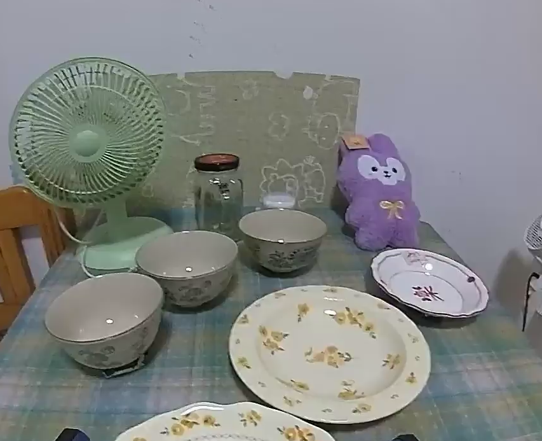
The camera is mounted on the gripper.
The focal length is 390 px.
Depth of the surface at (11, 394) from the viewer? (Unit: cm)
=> 31.2 centimetres
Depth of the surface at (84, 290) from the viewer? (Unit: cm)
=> 38.7 centimetres
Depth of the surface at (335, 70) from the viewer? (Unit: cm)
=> 67.7 centimetres
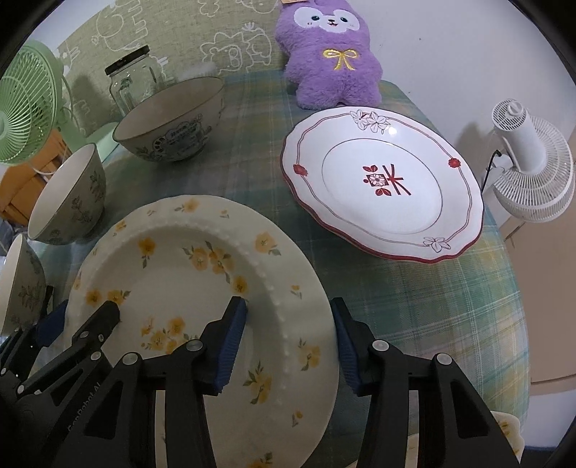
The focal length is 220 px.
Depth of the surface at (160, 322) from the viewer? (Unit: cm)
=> 12.7 centimetres
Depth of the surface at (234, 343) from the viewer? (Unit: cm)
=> 9.0 centimetres
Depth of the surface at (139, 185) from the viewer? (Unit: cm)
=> 20.4 centimetres
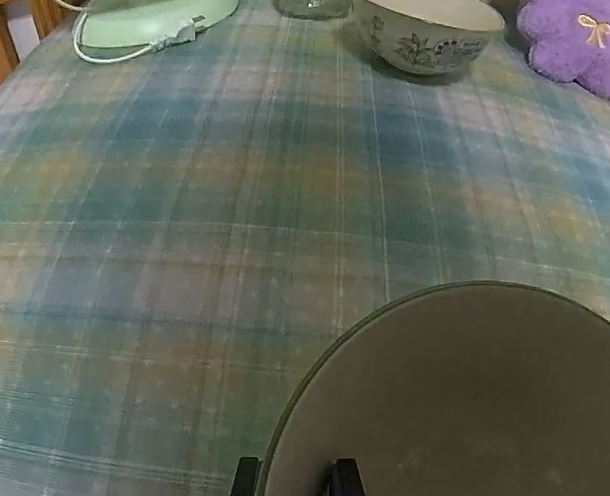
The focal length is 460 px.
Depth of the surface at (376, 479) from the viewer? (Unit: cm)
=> 12.0 centimetres
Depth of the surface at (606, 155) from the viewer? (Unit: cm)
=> 33.3 centimetres
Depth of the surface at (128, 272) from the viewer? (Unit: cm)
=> 21.8 centimetres
